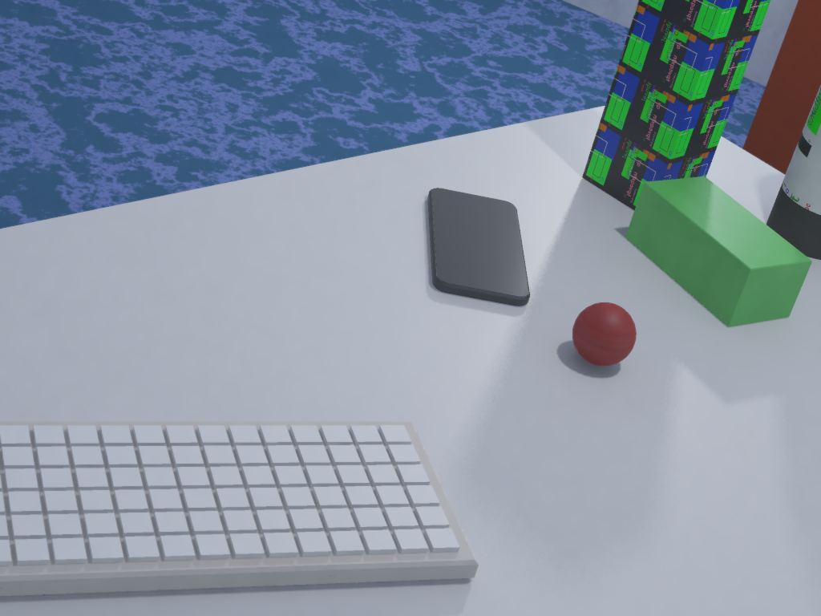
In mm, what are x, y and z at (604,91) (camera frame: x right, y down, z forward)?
(408, -455, 3365)

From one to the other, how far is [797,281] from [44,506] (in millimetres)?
634

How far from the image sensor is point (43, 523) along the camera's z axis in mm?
839

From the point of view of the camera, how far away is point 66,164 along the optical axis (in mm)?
2591

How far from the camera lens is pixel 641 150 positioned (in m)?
1.330

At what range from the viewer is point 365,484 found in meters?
0.930

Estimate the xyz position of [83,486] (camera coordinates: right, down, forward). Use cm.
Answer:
(-17.8, 9.7, 87.1)

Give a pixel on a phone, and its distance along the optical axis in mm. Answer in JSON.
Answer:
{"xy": [476, 247], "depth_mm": 1216}

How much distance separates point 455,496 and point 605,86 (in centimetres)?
252.6

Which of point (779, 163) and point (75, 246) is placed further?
point (779, 163)

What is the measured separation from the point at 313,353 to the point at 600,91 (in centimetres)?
239.6

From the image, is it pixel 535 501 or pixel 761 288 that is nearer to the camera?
pixel 535 501

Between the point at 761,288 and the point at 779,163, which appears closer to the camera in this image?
the point at 761,288

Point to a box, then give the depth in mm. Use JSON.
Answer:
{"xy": [717, 250], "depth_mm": 1217}

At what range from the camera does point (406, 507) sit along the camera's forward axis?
919 mm

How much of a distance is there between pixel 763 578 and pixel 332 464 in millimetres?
271

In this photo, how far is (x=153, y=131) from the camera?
2.755 metres

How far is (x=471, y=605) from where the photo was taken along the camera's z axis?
886 millimetres

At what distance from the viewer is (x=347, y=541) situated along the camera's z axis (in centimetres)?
88.2
